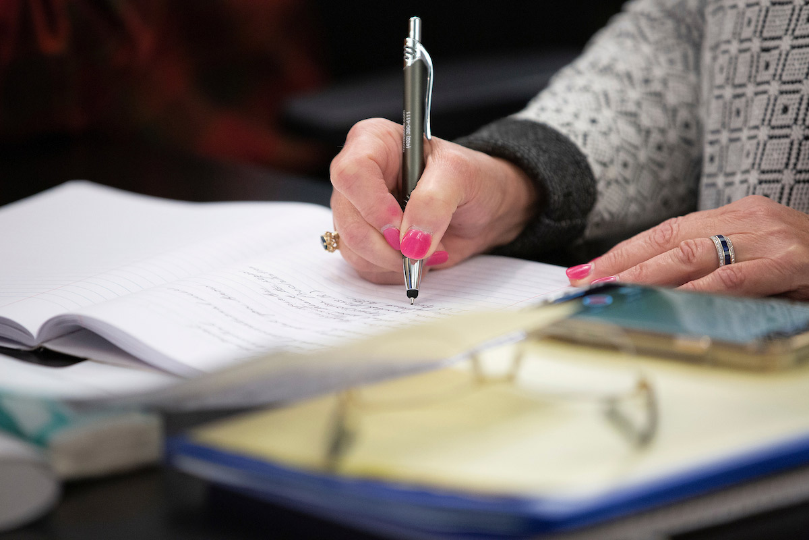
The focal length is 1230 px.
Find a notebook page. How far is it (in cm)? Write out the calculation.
Pixel: (299, 304)
Opposite edges: (65, 325), (562, 276)
Span in the image = sqrt((562 - 65)^2 + (325 - 276)^2) = 499 px
True span: about 22.9 cm
Depth = focal length * true span / span in the image = 1230 * 22.9 / 499 = 56.4 cm
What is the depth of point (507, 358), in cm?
44.0
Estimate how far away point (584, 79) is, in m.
0.754
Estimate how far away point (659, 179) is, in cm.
74.0
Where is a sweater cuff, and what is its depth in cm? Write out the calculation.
Pixel: (547, 179)
Opposite edges: (514, 118), (569, 246)
Span in the image = sqrt((569 - 514)^2 + (246 - 118)^2) = 139 px
True span: about 7.6 cm
Depth = focal length * true span / span in the image = 1230 * 7.6 / 139 = 67.3 cm
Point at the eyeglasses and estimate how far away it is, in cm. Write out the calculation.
Pixel: (510, 379)
Opposite edges: (336, 403), (651, 384)
Span in the image = sqrt((651 - 336)^2 + (403 - 384)^2) = 316 px
True span: about 11.1 cm
Depth = focal length * true span / span in the image = 1230 * 11.1 / 316 = 43.2 cm
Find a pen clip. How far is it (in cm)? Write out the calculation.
Pixel: (424, 57)
Opposite edges: (414, 39), (431, 137)
Span in the image = sqrt((431 - 414)^2 + (137 - 39)^2) = 99 px
True span: about 4.8 cm
Depth = focal length * true span / span in the image = 1230 * 4.8 / 99 = 59.6 cm
